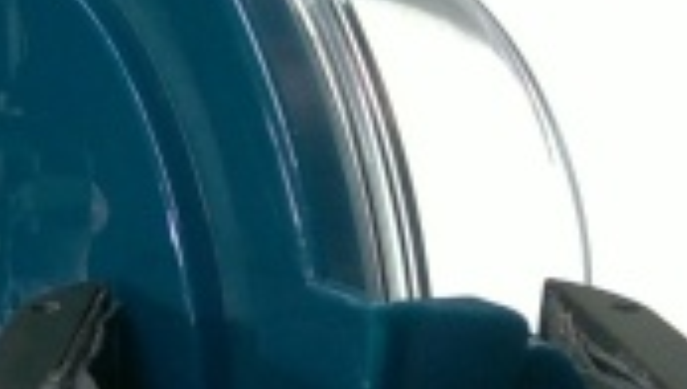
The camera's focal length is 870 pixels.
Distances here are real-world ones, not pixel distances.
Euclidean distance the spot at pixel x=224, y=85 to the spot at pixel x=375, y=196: 17 mm
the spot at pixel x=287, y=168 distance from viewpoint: 76 mm
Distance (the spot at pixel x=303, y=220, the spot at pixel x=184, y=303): 19 mm
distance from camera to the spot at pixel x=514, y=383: 78 mm
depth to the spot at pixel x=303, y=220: 75 mm
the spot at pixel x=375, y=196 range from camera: 81 mm
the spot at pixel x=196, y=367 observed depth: 85 mm
